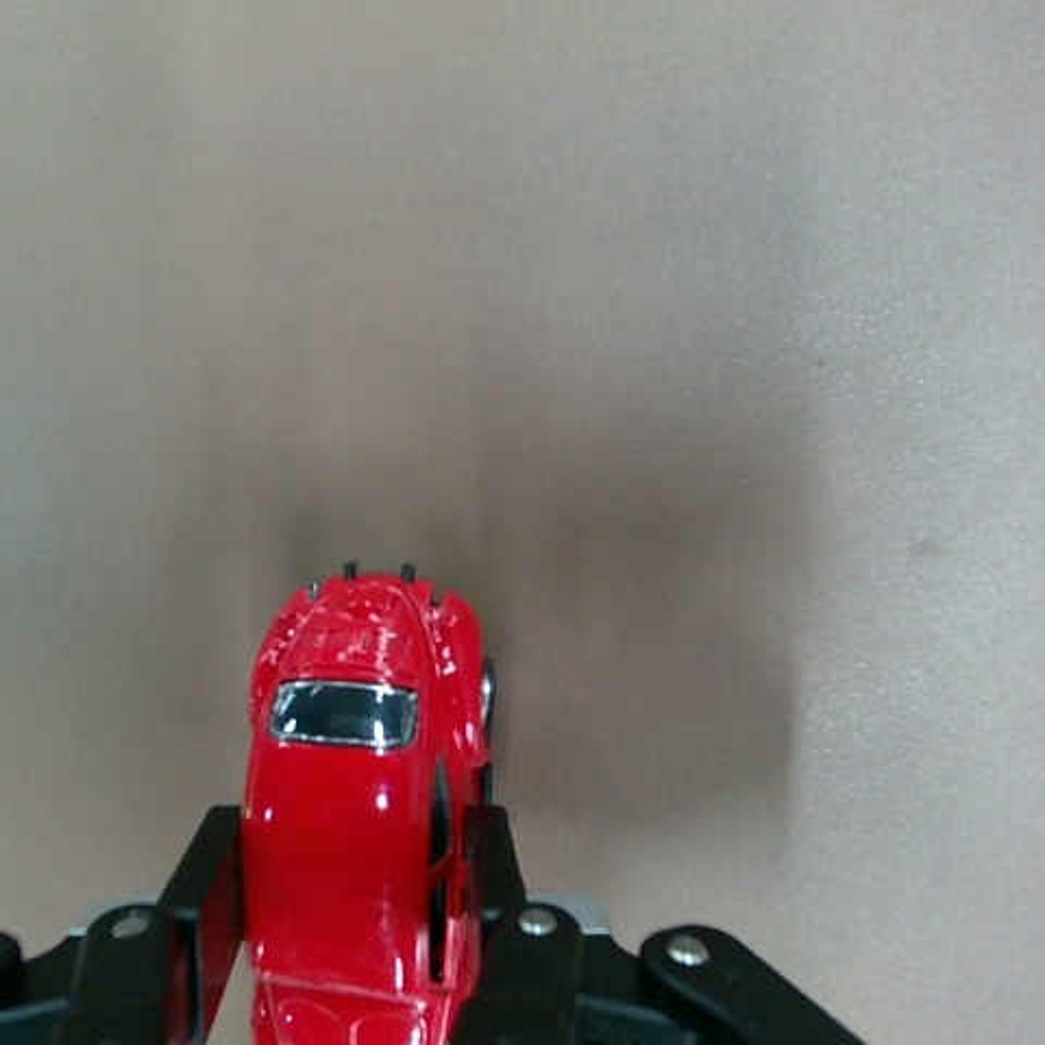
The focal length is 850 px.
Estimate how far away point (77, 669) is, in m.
0.200
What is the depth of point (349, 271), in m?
0.165
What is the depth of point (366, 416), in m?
0.168
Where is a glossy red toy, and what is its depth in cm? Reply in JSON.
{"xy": [373, 675], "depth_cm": 13.9}
